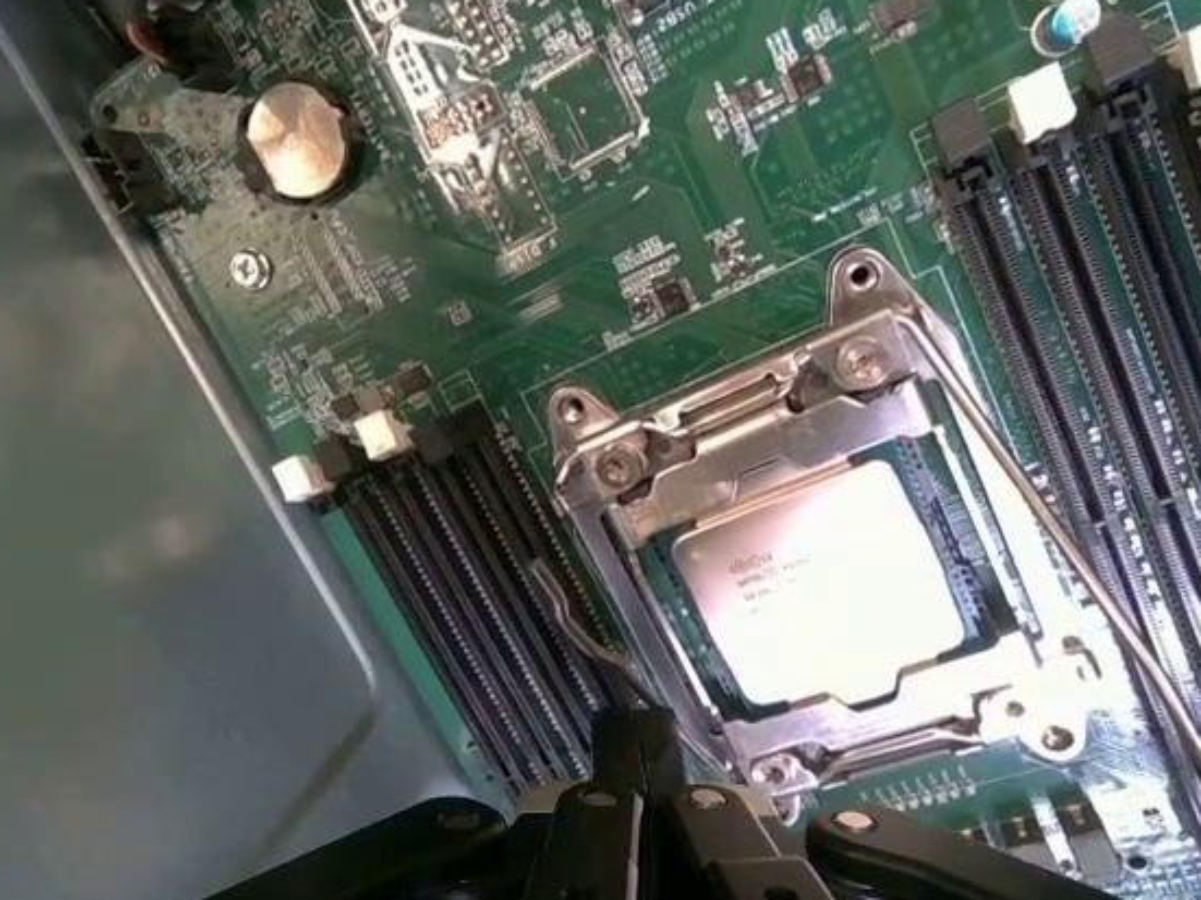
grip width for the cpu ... 1.7 inches
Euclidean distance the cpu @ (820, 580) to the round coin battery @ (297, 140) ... 4.9 inches
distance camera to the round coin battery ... 6.1 inches
